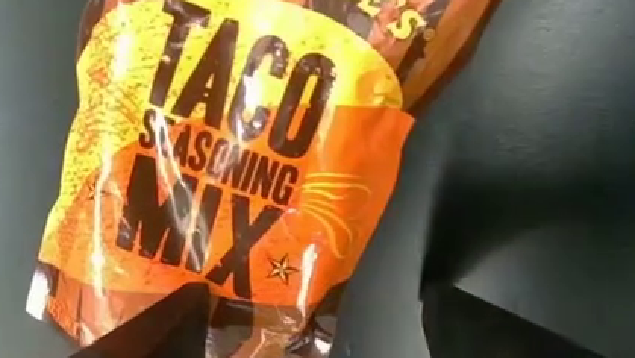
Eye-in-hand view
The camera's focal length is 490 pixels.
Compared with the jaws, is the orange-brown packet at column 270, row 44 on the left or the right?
Left

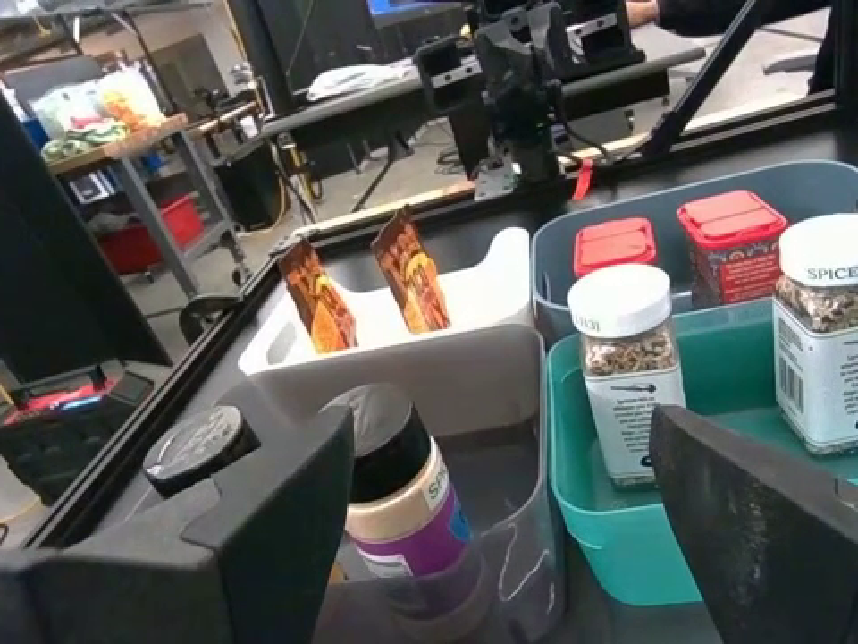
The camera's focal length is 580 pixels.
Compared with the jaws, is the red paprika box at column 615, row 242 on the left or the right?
Right

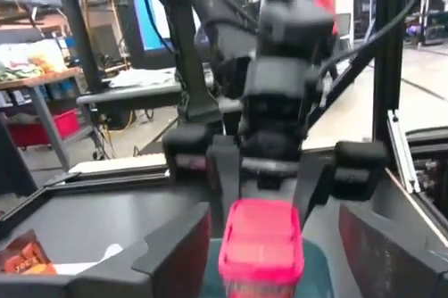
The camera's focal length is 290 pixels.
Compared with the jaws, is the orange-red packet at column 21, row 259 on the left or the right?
Left

